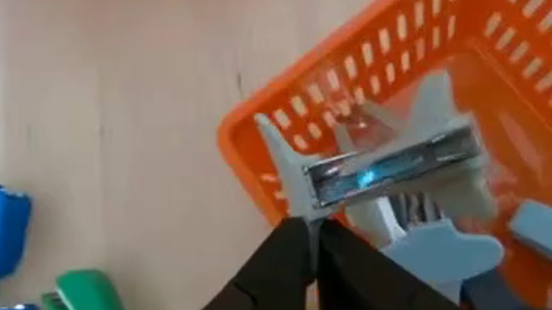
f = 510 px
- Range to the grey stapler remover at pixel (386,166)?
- That's 0.118m.
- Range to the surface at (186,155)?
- That's 0.221m.
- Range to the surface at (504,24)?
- That's 0.185m.
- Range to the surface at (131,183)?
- That's 0.224m.
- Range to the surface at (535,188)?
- That's 0.193m.
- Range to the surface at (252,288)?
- That's 0.072m.
